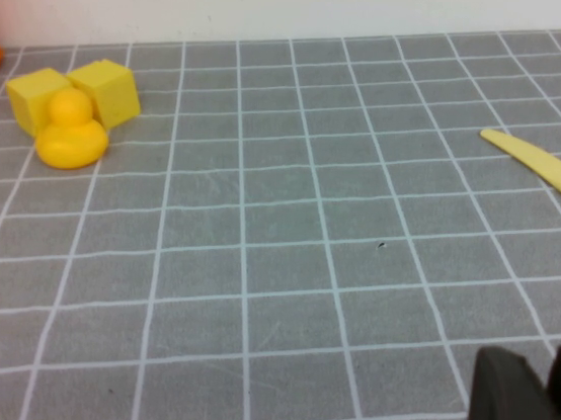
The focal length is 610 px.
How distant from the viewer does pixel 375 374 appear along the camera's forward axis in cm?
29.9

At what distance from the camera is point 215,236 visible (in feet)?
1.24

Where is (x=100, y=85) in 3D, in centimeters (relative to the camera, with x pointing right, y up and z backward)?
(-13.0, 9.0, -45.2)

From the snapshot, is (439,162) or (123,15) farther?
(123,15)

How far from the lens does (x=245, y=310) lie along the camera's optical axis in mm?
331

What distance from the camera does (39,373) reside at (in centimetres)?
29.8

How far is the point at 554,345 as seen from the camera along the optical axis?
0.32 metres

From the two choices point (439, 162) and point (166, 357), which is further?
point (439, 162)

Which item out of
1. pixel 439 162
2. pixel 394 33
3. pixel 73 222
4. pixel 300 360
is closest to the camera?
pixel 300 360

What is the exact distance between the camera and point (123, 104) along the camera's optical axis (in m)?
0.48

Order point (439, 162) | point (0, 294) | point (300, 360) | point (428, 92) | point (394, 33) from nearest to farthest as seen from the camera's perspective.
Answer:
point (300, 360)
point (0, 294)
point (439, 162)
point (428, 92)
point (394, 33)

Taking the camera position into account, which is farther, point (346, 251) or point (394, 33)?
point (394, 33)

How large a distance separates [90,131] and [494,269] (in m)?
0.28

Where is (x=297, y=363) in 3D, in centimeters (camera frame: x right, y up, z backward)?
(0.8, -7.7, -30.4)

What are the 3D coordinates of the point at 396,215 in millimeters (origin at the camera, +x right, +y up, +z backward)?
(76, -3, -399)

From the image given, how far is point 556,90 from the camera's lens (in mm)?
537

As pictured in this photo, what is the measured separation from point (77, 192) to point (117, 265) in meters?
0.08

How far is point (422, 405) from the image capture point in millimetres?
286

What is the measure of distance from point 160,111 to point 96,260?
0.18 metres

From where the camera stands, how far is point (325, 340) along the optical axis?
1.036ft

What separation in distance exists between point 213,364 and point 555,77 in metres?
0.43

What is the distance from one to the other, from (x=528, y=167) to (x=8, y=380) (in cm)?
35.9

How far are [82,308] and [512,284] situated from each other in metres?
0.24
